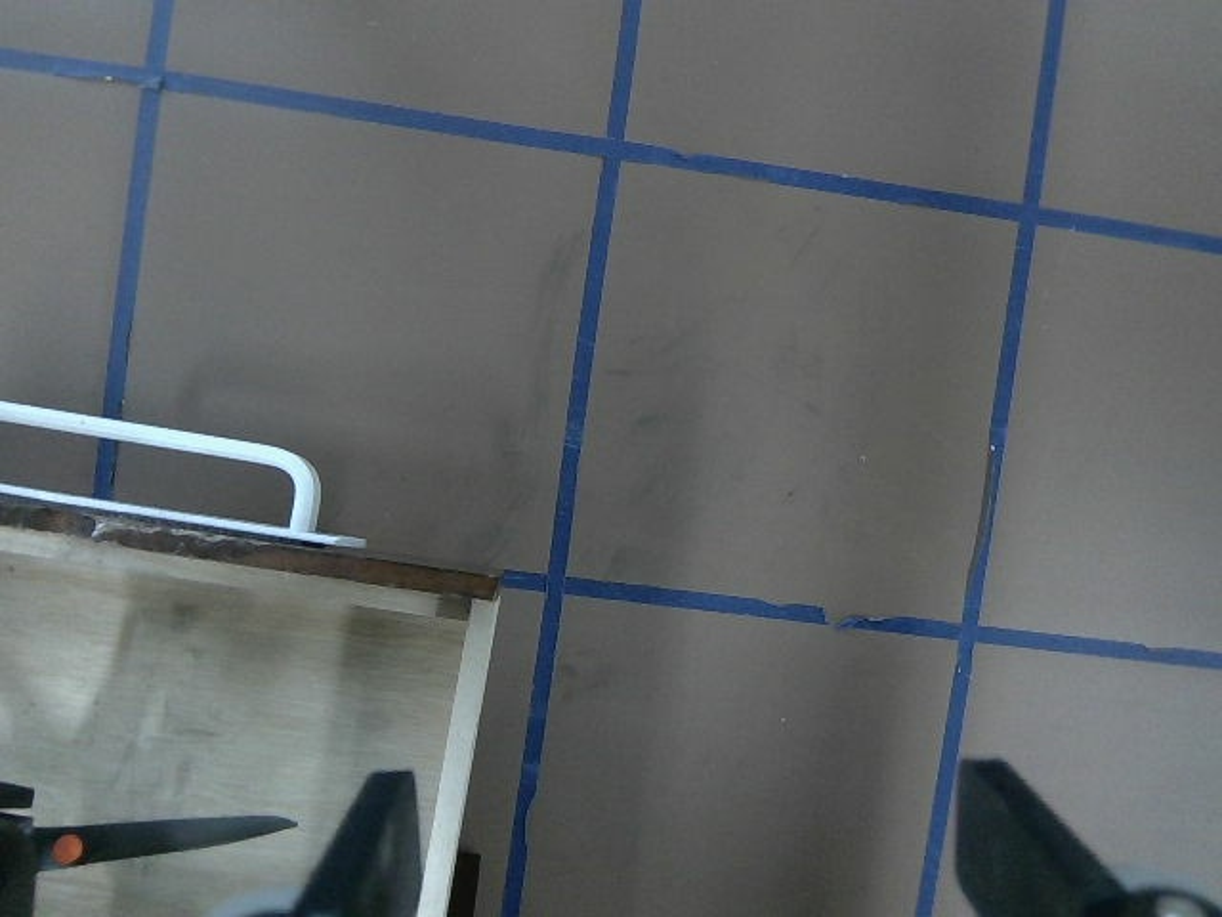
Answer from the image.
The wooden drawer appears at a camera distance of 37 centimetres.
